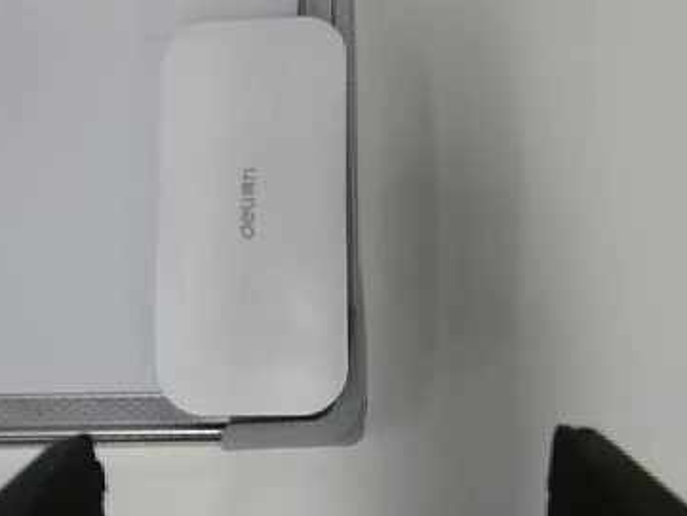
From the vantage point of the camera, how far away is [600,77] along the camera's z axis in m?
0.346

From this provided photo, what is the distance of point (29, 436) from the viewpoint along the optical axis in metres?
0.315

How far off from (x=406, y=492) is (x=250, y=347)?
0.259 ft

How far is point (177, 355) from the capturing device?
29.5cm

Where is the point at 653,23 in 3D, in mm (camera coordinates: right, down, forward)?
(114, -85, 350)

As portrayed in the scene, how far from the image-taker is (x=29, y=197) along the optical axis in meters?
0.333

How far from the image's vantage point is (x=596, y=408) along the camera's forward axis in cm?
32.6

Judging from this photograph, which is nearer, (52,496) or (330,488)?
(52,496)

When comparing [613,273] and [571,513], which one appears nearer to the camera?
[571,513]

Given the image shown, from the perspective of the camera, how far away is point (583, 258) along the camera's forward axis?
1.099 feet

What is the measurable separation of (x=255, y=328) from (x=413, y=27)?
13.2 centimetres

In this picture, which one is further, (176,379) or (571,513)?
(176,379)

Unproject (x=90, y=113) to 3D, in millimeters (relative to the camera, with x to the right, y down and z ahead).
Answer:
(-91, -52, 339)

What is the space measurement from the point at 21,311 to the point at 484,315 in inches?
6.40

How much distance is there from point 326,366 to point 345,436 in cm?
3.6

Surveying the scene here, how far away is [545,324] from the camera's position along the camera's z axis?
331 millimetres

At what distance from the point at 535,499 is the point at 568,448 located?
0.223 meters

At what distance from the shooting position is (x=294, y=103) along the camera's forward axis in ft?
1.012

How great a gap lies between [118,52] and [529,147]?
15.3 cm

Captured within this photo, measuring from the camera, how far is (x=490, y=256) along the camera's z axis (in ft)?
1.099

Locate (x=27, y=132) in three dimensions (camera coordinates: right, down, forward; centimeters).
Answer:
(-11.4, -4.5, 33.8)
